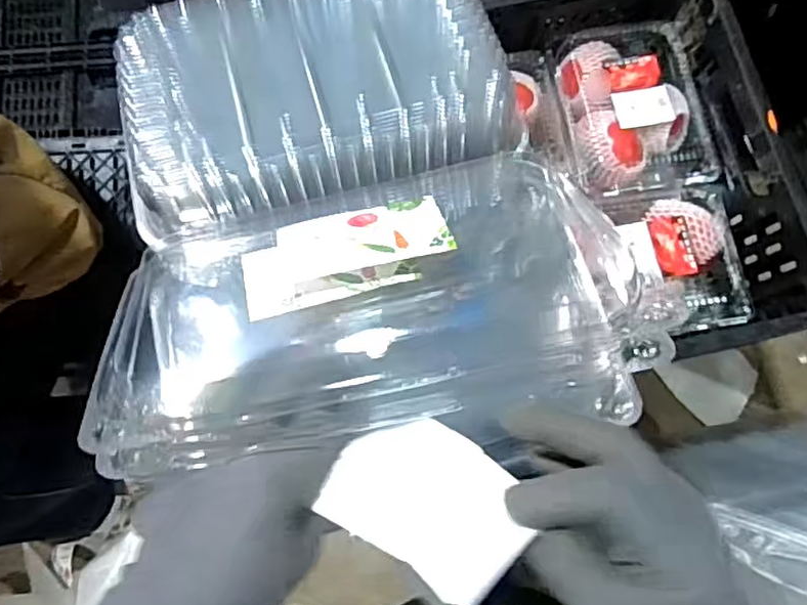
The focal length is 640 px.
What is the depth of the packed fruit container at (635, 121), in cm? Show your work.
Opposite edges: (606, 29), (652, 189)
True span ≈ 18.4 cm
Apparent span = sqrt((652 - 606)^2 + (189 - 29)^2) = 166 px
Depth = focal length * true span / apparent span = 640 * 18.4 / 166 = 70.9 cm
